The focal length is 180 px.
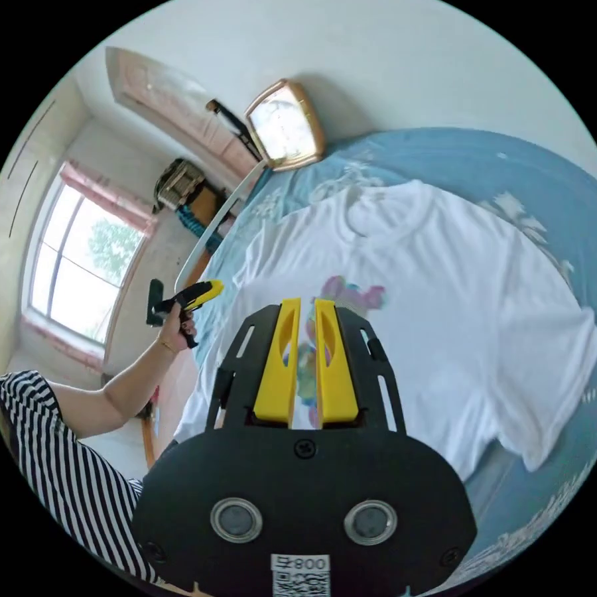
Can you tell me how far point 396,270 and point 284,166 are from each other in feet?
2.57

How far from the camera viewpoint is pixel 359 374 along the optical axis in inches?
2.73

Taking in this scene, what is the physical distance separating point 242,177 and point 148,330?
2864 millimetres

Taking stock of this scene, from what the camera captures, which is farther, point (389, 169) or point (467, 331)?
point (389, 169)

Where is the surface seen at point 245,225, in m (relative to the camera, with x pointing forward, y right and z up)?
(0.755, -0.229, 0.314)

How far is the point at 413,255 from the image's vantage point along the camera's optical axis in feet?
0.82

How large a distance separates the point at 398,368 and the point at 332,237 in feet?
0.94

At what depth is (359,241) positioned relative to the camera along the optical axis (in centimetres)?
33.0

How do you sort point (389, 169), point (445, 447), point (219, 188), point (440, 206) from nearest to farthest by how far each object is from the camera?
point (445, 447) < point (440, 206) < point (389, 169) < point (219, 188)

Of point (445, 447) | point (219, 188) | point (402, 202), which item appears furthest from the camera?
point (219, 188)

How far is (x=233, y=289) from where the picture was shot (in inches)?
22.36

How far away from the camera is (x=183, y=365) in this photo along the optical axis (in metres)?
2.06

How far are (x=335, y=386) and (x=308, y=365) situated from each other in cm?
23.8

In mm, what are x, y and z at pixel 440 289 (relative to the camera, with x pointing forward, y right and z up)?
(206, 192, 14)

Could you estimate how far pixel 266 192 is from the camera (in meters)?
0.79

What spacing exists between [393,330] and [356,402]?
0.20 metres

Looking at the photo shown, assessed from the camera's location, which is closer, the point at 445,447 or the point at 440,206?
the point at 445,447

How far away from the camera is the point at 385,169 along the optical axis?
0.36m

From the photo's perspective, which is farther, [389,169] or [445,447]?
[389,169]

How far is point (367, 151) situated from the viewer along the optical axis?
0.44 meters

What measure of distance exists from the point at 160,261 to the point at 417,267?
10.632ft

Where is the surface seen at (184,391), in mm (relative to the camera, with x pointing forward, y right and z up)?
(1815, -1376, -1085)

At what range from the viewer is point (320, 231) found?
0.41 metres
